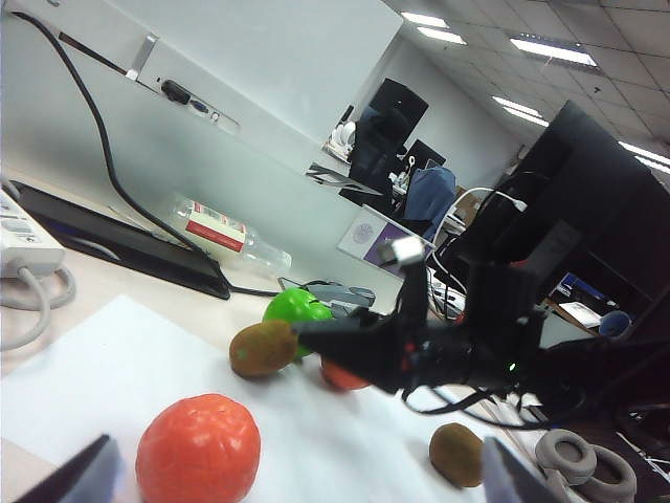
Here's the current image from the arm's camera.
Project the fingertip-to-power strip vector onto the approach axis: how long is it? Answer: 27.4 centimetres
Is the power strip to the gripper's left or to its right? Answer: Left
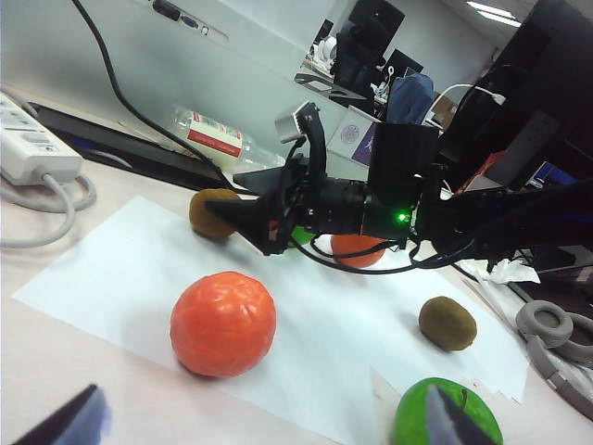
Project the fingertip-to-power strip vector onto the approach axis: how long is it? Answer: 28.5 centimetres
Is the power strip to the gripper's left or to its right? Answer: Left
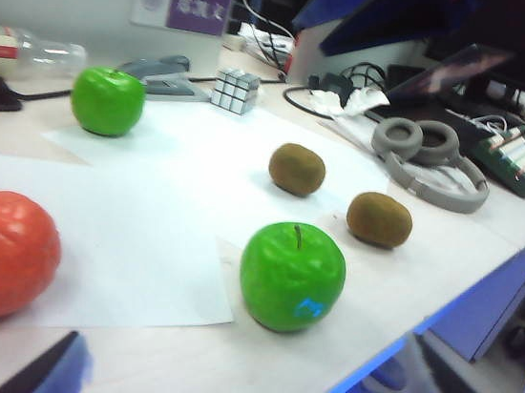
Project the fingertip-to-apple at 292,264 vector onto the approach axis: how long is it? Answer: 16.4 centimetres
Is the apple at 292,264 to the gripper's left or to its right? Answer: Right
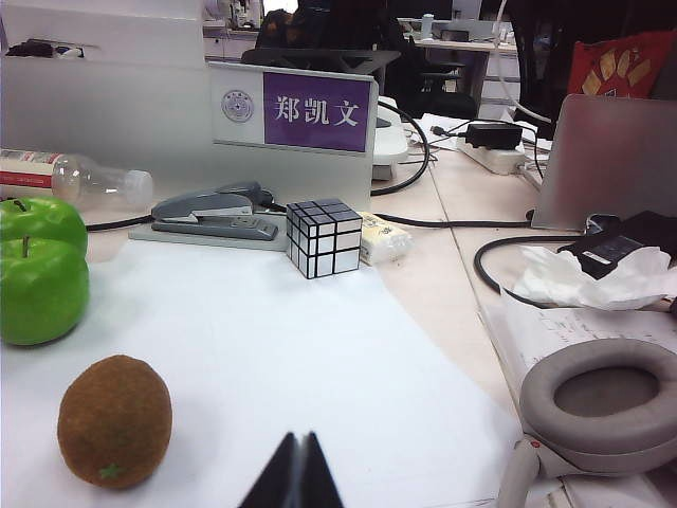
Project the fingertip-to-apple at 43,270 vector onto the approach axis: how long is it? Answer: 21.5 centimetres
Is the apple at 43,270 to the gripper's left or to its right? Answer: Left
